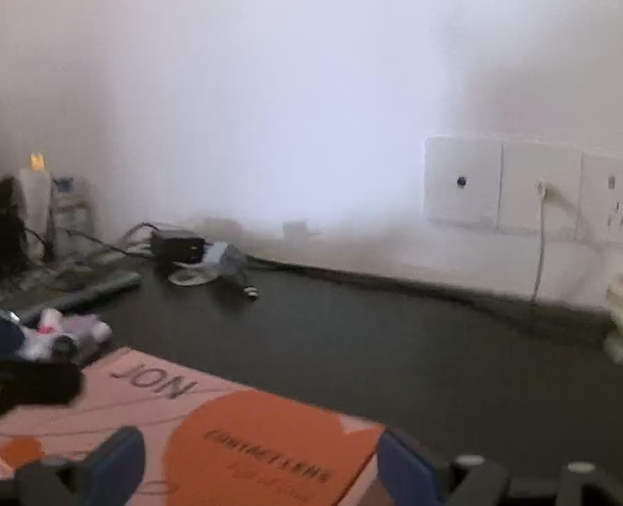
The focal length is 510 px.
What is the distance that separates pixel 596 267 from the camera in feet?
1.542

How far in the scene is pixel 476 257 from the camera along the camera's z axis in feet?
1.748

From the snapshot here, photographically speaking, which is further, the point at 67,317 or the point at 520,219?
the point at 520,219

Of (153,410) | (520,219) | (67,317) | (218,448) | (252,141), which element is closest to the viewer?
(218,448)

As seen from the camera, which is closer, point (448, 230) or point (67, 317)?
point (67, 317)

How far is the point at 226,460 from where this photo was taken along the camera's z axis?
19.1 centimetres

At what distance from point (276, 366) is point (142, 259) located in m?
0.349

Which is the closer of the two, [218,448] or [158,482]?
[158,482]

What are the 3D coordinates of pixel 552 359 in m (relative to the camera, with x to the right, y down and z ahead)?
(0.200, 0.081, 0.379)

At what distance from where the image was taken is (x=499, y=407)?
0.320 metres

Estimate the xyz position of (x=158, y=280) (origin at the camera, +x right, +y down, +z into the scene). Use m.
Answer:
(-0.178, 0.030, 0.576)

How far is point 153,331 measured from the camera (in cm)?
44.4

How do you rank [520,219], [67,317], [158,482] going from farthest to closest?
[520,219], [67,317], [158,482]

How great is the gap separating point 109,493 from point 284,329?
352mm

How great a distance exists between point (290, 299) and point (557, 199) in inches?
11.59

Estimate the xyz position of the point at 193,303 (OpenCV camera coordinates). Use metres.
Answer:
(-0.119, 0.051, 0.506)

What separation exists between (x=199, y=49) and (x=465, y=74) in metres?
0.342

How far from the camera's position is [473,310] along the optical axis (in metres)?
0.479

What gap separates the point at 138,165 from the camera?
0.724m

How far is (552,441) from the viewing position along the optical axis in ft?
0.919

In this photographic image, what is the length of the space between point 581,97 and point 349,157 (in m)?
0.269

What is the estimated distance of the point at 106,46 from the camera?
700mm

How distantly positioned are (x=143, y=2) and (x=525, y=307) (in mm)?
639
